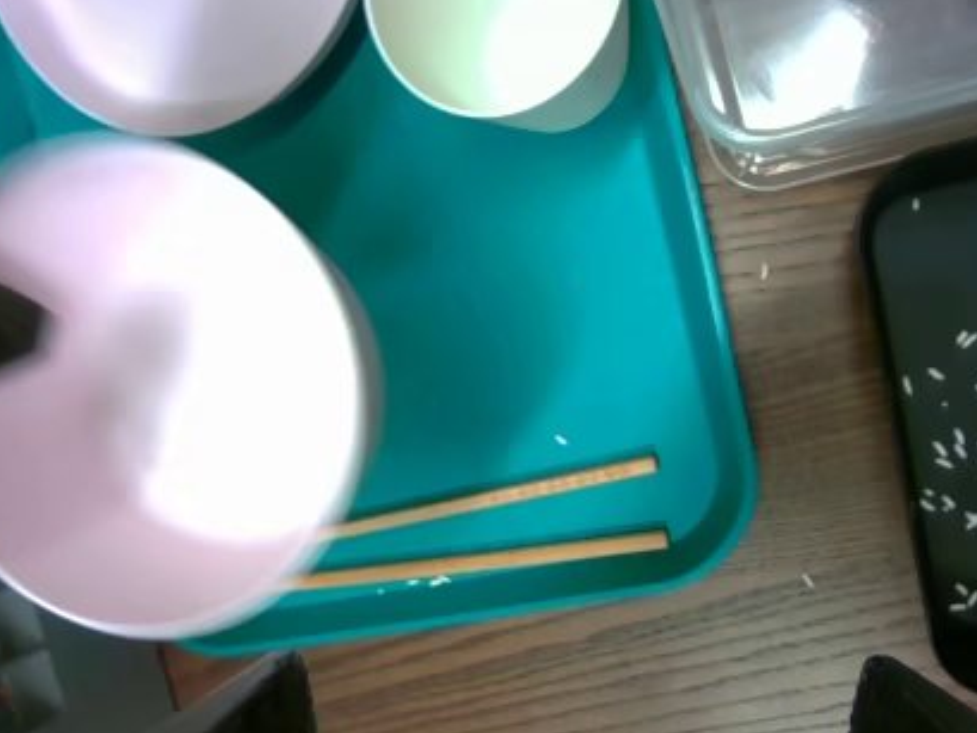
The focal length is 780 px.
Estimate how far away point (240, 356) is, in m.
0.230
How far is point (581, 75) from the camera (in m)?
0.227
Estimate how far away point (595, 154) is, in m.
0.301
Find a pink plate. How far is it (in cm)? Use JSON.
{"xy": [142, 464], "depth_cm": 24.1}
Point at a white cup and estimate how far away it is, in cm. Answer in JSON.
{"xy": [507, 53], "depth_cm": 23.2}
